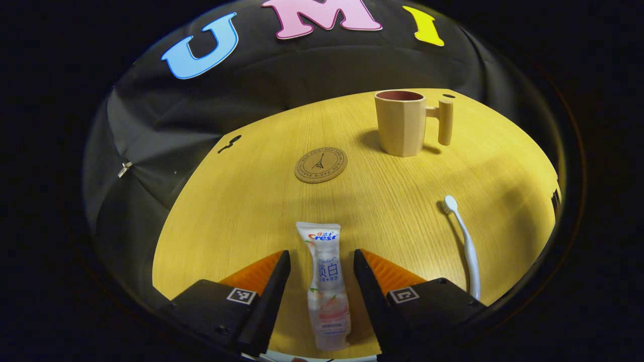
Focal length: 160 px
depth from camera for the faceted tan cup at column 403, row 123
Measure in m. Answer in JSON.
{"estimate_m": 0.188}
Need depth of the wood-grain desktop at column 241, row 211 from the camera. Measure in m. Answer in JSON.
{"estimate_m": 0.233}
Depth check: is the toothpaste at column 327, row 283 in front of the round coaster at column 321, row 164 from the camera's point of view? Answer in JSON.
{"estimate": true}
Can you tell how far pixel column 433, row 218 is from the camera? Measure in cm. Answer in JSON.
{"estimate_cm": 15.1}
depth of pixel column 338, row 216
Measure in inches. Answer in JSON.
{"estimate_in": 7.5}
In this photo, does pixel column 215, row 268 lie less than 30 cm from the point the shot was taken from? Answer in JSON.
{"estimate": true}
